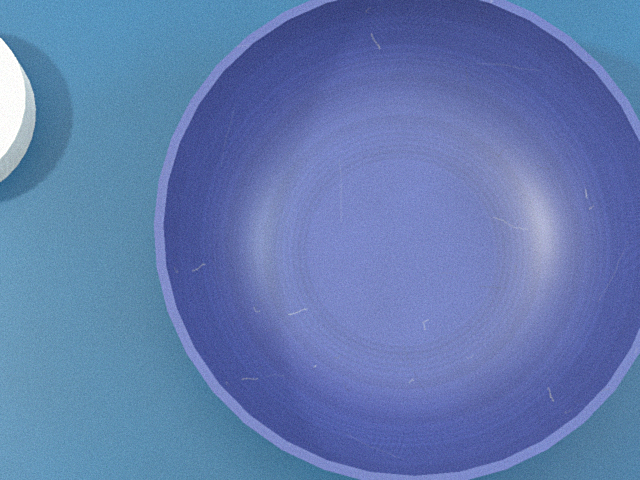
Query: What is the distance between the camera and the bowl at [405, 235]? Roughly is fine. Answer in a sentence.
Result: It's roughly 48 cm from the lens.
Query: What is the depth value of the spot at [503, 434]? Roughly is fine. Answer in a sentence.
Result: That's 45 cm.
Query: Give an estimate of the distance between the bowl at [405, 235] and the spot at [257, 322]. Roughly is fine. Tell me briefly.
Result: Somewhere around 6 cm.
Query: Please determine how far apart the spot at [516, 398] and the spot at [504, 280] are. Roughly is fine. Tell me briefly.
Result: approx 4 cm
